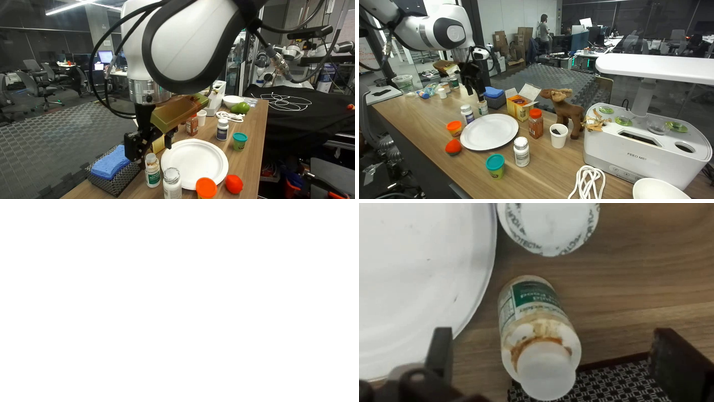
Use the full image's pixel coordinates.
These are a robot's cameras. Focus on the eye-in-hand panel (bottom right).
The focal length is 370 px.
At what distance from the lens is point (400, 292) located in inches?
9.84

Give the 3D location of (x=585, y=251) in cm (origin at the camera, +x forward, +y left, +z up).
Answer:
(25.9, -3.3, 3.4)

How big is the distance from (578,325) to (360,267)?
16.0 cm

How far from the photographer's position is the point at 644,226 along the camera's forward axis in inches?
10.15

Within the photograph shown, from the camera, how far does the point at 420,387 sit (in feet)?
0.351

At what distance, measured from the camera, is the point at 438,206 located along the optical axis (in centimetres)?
23.0

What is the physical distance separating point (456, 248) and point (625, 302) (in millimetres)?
127

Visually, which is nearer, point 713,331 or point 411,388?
point 411,388

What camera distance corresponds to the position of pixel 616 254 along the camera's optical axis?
0.862 ft

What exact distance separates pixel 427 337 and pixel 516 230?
4.94 inches

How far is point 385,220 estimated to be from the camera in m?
0.230

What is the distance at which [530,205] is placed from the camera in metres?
0.158

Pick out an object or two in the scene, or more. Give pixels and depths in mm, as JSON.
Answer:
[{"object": "green-labelled bottle", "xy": [545, 323], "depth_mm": 192}, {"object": "white pill bottle", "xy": [551, 207], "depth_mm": 159}]

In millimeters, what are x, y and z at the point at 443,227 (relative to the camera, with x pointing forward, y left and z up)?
(236, 61, 49)

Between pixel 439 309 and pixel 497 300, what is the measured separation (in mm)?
42

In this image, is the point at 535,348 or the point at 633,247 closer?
the point at 535,348

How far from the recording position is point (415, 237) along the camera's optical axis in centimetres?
23.7

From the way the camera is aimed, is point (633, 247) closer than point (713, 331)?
Yes
